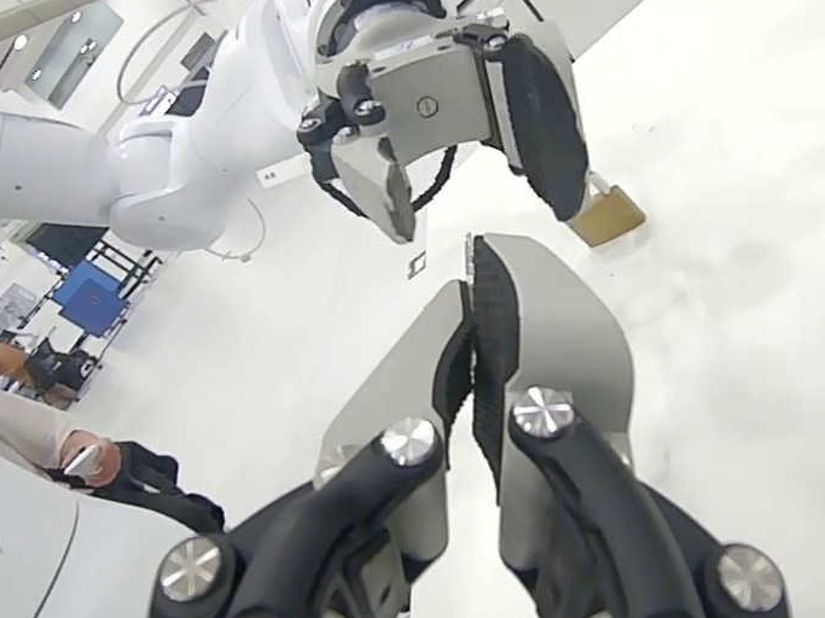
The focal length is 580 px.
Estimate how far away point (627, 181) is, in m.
0.423
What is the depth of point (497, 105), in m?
0.227
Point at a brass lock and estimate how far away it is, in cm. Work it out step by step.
Position in the image: (610, 211)
Opposite edges: (579, 236), (623, 191)
Size in pixels = √((623 - 579)² + (236 - 191)²) = 63 px
Actual size ≈ 4.1 cm
Depth = focal length × actual size / size in pixels = 580 × 4.1 / 63 = 37.7 cm
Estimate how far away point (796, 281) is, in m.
0.269
